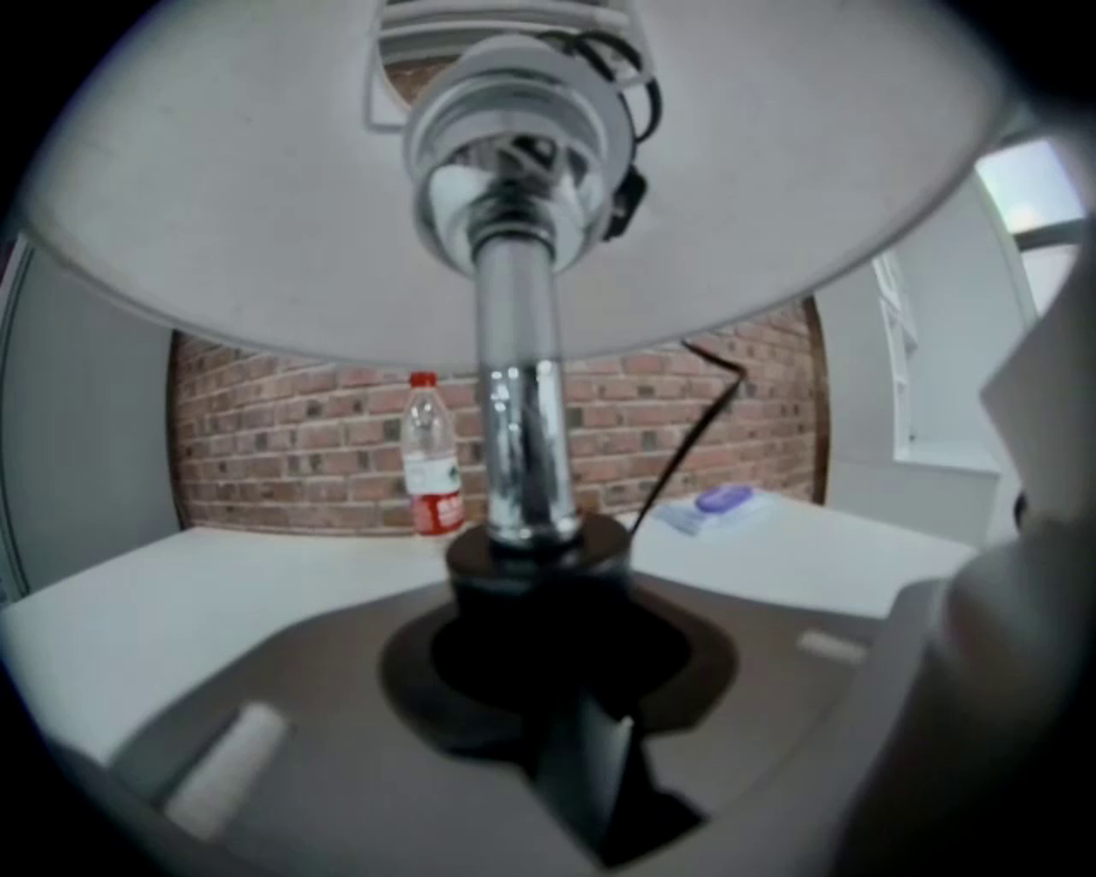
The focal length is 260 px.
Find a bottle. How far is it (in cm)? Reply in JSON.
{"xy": [428, 454], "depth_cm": 27.4}
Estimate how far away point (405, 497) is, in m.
0.48
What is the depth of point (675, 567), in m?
0.24
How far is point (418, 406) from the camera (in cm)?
27.5
